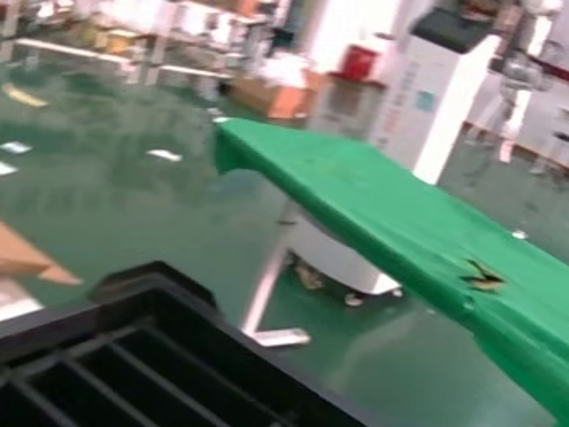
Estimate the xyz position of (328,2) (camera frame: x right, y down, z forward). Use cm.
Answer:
(47.9, -229.5, 688.3)

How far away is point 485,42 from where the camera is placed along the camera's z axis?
7.712ft

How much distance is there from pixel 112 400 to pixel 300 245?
2098 millimetres

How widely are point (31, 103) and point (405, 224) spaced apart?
2748mm

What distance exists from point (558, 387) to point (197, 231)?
76.37 inches

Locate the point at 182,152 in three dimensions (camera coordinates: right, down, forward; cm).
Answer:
(-56.5, -34.3, 359.9)

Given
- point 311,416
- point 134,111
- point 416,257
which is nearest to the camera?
point 311,416

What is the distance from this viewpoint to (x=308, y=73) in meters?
5.132

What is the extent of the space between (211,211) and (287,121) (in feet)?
7.163

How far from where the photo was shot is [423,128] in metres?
2.390

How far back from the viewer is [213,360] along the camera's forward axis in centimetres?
47.5

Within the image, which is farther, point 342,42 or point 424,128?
point 342,42

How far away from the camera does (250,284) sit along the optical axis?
242.3 centimetres

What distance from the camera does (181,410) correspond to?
42.5 cm

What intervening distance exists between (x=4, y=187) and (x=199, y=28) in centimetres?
333.1

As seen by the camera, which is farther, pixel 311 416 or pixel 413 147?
pixel 413 147

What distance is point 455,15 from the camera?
2.458m

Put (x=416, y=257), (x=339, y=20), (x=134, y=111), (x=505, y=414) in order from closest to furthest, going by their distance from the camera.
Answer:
1. (x=416, y=257)
2. (x=505, y=414)
3. (x=134, y=111)
4. (x=339, y=20)

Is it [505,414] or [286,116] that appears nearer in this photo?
[505,414]

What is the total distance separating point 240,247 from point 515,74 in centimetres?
138.6

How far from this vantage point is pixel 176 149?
11.903 feet

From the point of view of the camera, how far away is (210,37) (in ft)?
17.902

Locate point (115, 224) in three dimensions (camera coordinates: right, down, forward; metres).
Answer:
(-0.658, 0.045, 2.510)
